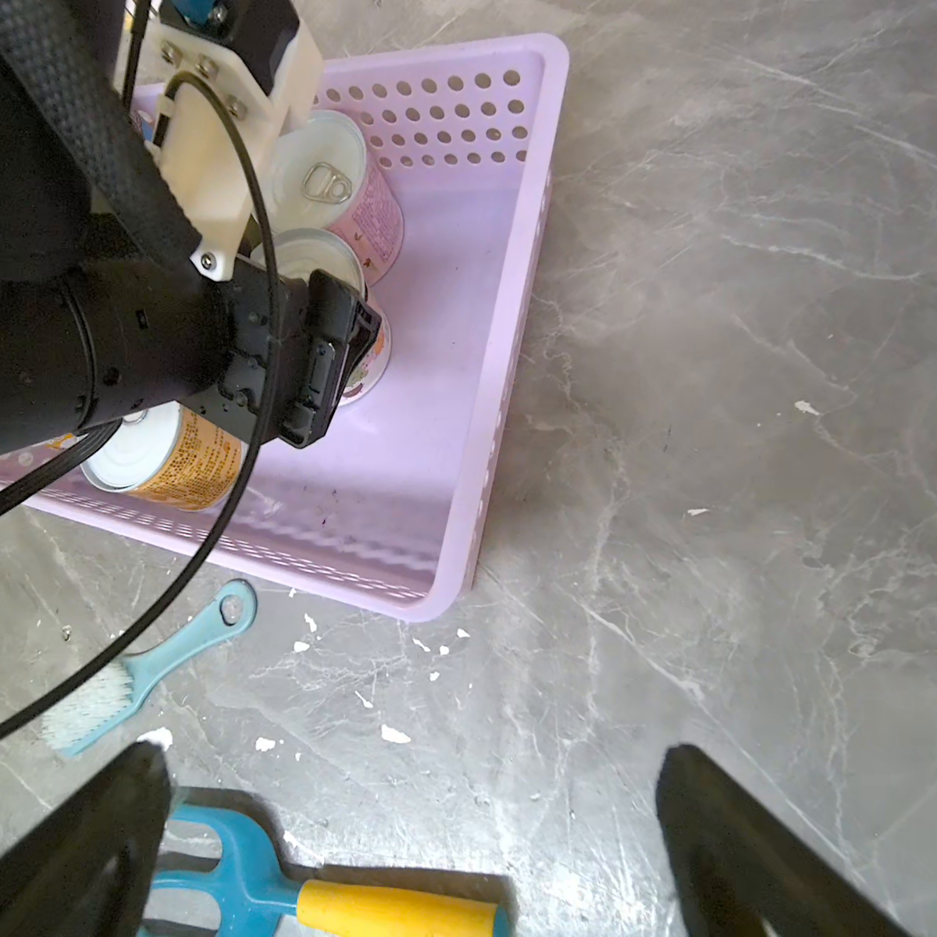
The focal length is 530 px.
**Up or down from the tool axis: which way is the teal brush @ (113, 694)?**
In the gripper frame, pointing straight at the teal brush @ (113, 694) requires the gripper to move down.

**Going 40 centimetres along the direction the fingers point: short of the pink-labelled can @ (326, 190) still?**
nope

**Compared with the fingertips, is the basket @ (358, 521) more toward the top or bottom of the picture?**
The basket @ (358, 521) is nearer the top of the picture than the fingertips.

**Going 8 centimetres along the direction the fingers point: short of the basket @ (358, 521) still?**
yep

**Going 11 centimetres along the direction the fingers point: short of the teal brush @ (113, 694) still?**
yep

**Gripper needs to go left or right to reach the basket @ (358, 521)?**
To center on the basket @ (358, 521), the arm must translate left.

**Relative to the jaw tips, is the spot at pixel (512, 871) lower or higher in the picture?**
The spot at pixel (512, 871) is lower in the picture.

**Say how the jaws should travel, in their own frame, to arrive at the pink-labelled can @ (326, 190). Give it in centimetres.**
In the end effector's own frame, reaching the pink-labelled can @ (326, 190) takes a move of 4.3 centimetres left, 8.8 centimetres up and 26.7 centimetres forward.

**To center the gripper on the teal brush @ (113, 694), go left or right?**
Aligning the TCP with the teal brush @ (113, 694) requires a shift to the left.

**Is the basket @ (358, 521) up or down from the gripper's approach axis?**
In gripper coordinates, the vertical direction toward the basket @ (358, 521) is down.

